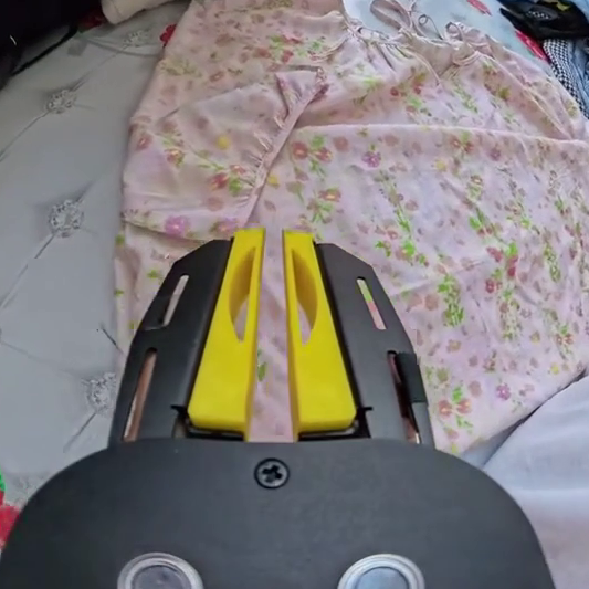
Is the spot at pixel x=266, y=212 less than 60 cm from the camera? -> Yes
How much distance separates the camera from the spot at pixel x=114, y=67? Use cm. -> About 21.9 cm
Determine whether the spot at pixel x=312, y=95 is positioned at a distance of less than 10 cm from the camera. -> No
How far from the camera would you say the spot at pixel x=451, y=267 is? Use cm. -> About 25.9 cm
depth of the spot at pixel x=197, y=379
Use cm. -> About 7.2 cm
